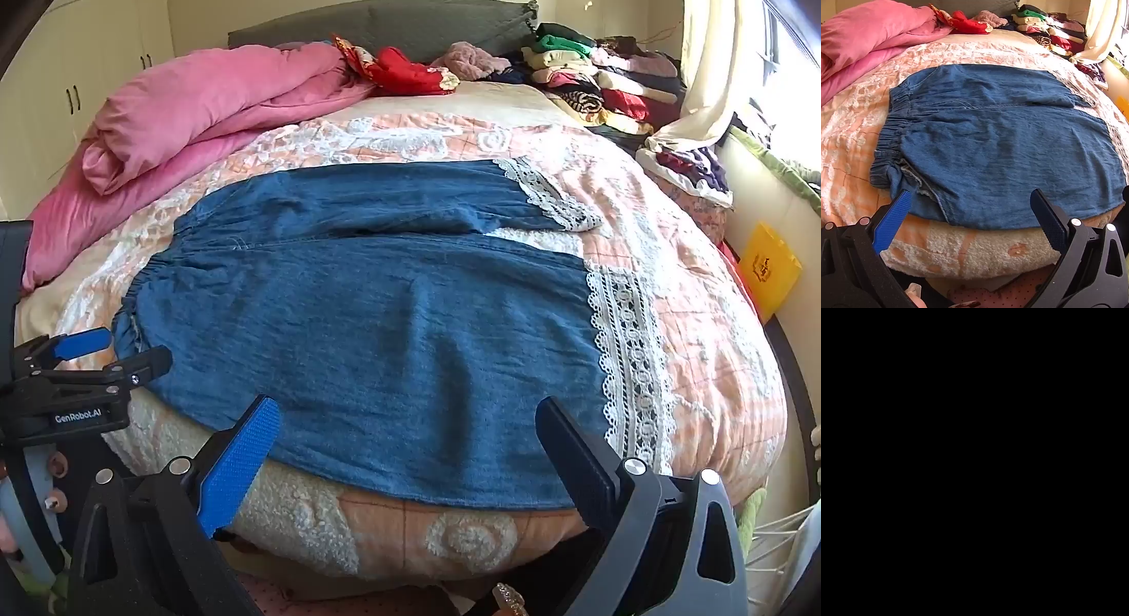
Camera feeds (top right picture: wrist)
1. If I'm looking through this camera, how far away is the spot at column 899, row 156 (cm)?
15.0 centimetres
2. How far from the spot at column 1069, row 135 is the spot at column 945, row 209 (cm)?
22.1 centimetres
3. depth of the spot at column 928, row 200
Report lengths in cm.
14.0 centimetres
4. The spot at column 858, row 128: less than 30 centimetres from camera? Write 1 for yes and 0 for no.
1
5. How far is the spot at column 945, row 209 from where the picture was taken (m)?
0.138 metres
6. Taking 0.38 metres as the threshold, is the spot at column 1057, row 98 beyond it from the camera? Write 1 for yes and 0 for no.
0
